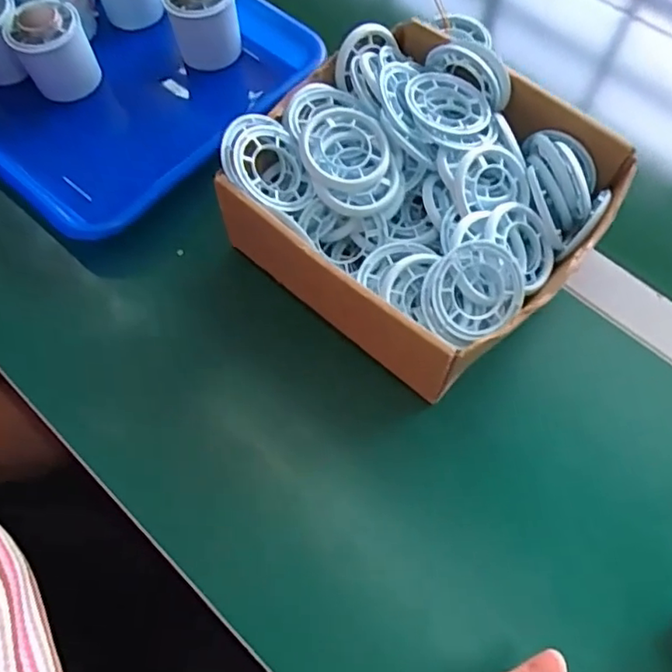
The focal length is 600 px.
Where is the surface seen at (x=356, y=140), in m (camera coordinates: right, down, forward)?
(0.013, -0.125, 0.383)

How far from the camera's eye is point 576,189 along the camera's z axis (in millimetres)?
379

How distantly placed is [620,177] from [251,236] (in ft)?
0.779

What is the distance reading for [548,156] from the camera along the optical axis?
1.268 feet

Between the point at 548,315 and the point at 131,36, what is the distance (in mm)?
414

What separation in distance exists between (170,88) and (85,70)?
0.243ft

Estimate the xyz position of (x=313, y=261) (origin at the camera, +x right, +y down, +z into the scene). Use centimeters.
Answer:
(-1.3, -4.3, 34.6)

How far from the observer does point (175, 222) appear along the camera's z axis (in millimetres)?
416

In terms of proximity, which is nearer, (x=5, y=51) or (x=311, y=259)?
(x=311, y=259)

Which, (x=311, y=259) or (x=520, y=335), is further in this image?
(x=520, y=335)

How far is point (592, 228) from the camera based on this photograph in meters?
0.362

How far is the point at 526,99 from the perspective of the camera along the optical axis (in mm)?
396

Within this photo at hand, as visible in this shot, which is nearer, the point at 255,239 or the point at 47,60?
the point at 255,239

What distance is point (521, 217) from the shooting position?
373 millimetres

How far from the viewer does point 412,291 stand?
14.57 inches

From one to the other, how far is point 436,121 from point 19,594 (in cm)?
35.1

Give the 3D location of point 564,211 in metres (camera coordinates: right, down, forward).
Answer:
(0.152, -0.083, 0.399)

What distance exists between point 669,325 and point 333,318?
0.223 m

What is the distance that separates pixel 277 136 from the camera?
1.250 ft

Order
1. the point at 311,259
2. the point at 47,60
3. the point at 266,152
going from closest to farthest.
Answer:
1. the point at 311,259
2. the point at 266,152
3. the point at 47,60

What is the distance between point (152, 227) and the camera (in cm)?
41.8

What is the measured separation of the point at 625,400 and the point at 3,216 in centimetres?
44.4

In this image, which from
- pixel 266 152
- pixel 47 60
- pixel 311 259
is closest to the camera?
pixel 311 259
